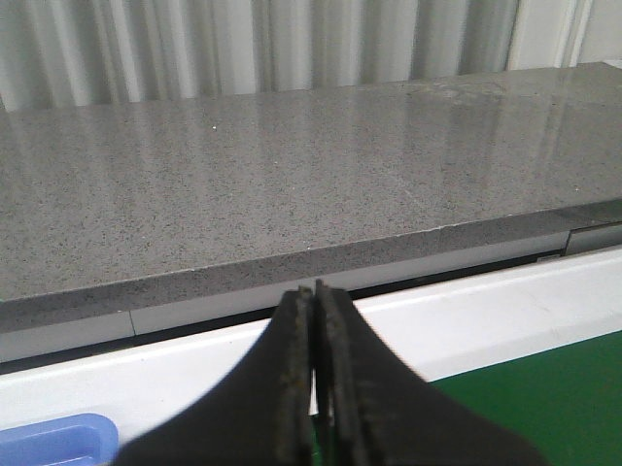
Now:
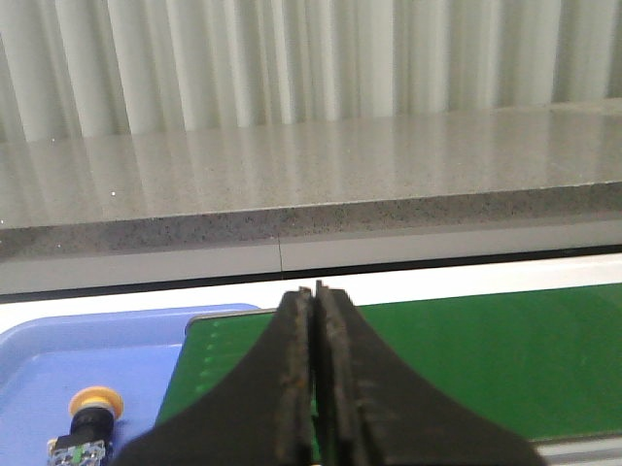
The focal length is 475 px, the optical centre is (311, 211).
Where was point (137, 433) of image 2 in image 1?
out of view
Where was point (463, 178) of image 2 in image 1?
[325, 218]
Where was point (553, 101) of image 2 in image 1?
[411, 78]
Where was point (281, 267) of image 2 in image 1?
[134, 332]
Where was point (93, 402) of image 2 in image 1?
out of view
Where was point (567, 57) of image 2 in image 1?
[425, 37]
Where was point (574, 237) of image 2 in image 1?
[425, 269]
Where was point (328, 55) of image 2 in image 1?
[176, 26]
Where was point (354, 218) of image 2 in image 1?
[213, 282]
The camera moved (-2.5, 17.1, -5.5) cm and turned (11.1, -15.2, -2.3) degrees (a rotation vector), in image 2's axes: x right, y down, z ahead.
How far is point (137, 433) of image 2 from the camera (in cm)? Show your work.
In image 1: out of view, so can't triangulate
Depth by eye: about 38.0 cm
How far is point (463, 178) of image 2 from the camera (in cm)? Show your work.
In image 1: (325, 218)
Lens distortion: small
Without the rotation = (325, 218) rotated by (-11.1, 15.2, 2.3) degrees = (455, 318)
Shift in y = 318 - 178 = 140 px
Pixels from centre = 318 - 211 = 107 px
Depth = (focal length * move down - pixels from centre * move ahead) / shift = (475 * 17.1 - 107 * (-5.5)) / 140 = (8122.5 - (-588.5)) / 140 = 8711 / 140 = 62.2 cm
